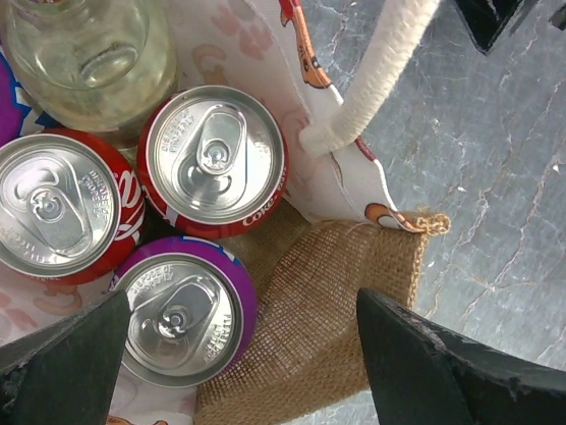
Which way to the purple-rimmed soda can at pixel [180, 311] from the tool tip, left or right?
Left.
